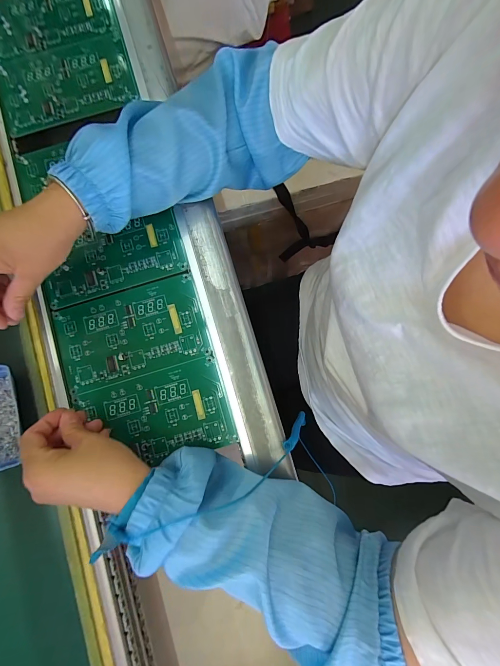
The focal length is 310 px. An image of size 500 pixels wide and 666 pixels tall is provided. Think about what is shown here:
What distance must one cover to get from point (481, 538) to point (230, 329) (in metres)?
0.276

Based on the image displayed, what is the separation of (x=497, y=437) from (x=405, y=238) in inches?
6.62

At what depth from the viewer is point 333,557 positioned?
252mm

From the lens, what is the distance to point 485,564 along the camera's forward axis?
0.192m

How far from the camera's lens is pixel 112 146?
0.987 ft

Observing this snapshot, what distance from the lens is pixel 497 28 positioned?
0.554 ft

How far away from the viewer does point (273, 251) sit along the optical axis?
0.887 m

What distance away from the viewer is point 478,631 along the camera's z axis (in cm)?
18.2

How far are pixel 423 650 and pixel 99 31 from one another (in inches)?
30.27

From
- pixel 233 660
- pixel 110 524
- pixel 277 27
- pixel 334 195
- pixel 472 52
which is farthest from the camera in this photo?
pixel 277 27

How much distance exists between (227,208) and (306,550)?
57.3 cm

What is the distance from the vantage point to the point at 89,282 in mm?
379

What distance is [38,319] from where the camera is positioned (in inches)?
14.44

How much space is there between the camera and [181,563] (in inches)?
9.55

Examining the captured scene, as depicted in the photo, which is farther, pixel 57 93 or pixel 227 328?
pixel 57 93

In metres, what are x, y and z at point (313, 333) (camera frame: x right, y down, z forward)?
(0.098, 0.001, 0.474)

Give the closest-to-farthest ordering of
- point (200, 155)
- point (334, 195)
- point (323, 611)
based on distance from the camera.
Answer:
point (323, 611) < point (200, 155) < point (334, 195)

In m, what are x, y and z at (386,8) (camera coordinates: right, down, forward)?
(0.093, -0.220, 0.218)

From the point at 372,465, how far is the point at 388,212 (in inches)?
13.99

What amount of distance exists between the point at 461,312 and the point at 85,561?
1.403 ft

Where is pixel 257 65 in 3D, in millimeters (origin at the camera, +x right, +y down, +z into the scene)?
(7, -263, 315)

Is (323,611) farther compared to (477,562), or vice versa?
(323,611)

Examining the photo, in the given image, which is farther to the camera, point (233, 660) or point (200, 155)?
point (233, 660)
